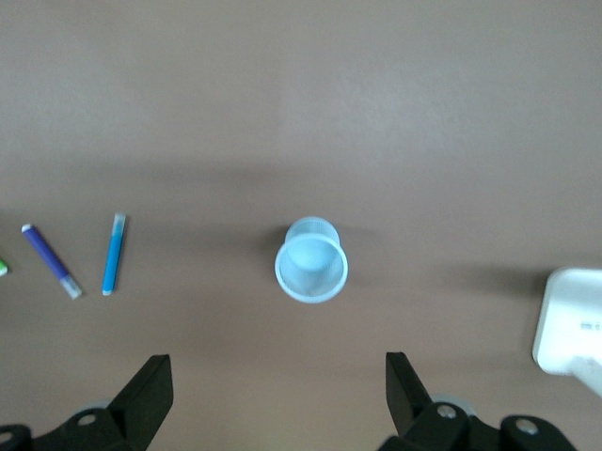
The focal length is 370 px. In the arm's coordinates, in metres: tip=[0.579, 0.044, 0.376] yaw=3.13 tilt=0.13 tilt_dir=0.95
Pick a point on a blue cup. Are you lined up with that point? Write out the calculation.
Blue cup: at (311, 261)
Where the gripper would land: (312, 210)
Offset right in the picture ~ -0.001 m
Offset up in the picture ~ -0.076 m
Picture right, in the arm's axes = (cos(yaw), sin(yaw)) = (cos(3.13), sin(3.13)) = (-1.000, 0.012)
Picture up, in the arm's axes = (-sin(yaw), cos(yaw)) = (-0.012, -1.000)
Move = offset right * picture right + offset up * picture up = -0.001 * (-1.000, 0.012) + (-0.076) * (-0.012, -1.000) = (0.002, 0.076) m
New position = tip + move = (0.579, 0.044) + (0.002, 0.076) = (0.581, 0.120) m
Distance to move = sqrt(0.002**2 + 0.076**2) = 0.076 m
Lined up (within 0.02 m)? 0.076 >= 0.02, so no
